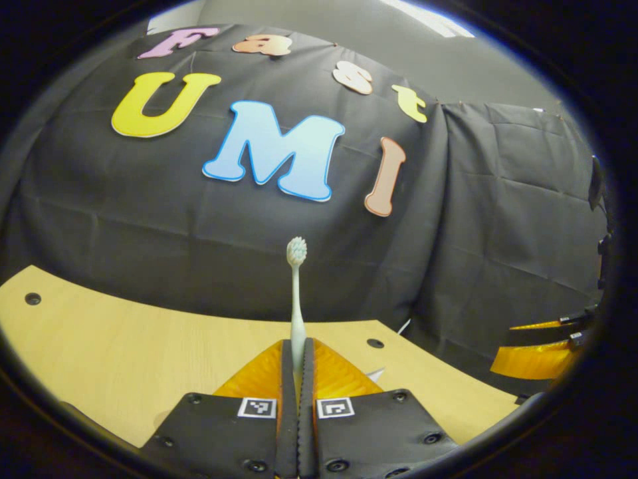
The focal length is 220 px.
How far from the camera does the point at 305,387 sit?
0.072 m

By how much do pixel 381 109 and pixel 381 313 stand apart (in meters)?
1.126

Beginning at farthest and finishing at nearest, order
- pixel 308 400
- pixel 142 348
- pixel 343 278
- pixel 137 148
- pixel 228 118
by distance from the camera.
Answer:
pixel 343 278 > pixel 228 118 > pixel 137 148 > pixel 142 348 > pixel 308 400

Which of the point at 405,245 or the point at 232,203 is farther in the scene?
the point at 405,245

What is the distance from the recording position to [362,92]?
776mm

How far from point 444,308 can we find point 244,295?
841mm

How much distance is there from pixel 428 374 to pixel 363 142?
3.070 ft

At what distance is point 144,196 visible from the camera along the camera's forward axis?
18.13 inches

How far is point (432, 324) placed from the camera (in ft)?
2.667

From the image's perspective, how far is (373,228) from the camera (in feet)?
2.759

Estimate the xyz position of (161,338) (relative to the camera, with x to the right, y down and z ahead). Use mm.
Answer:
(-299, 216, 285)

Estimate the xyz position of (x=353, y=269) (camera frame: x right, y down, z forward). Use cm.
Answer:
(13.9, 13.1, 82.4)

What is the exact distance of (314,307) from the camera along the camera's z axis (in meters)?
0.765

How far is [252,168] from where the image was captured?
614 mm

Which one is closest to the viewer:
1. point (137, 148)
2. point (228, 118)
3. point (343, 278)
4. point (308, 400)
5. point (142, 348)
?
point (308, 400)

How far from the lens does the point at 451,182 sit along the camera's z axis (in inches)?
36.12

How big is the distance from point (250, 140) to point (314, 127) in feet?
0.803

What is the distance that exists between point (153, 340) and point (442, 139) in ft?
4.917

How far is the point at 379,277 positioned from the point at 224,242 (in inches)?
25.68

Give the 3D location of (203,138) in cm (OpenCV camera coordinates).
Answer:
(-34.7, -36.2, 51.9)

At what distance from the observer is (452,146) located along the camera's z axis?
3.042 feet

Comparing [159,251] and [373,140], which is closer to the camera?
[159,251]

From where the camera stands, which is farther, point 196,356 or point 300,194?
point 300,194
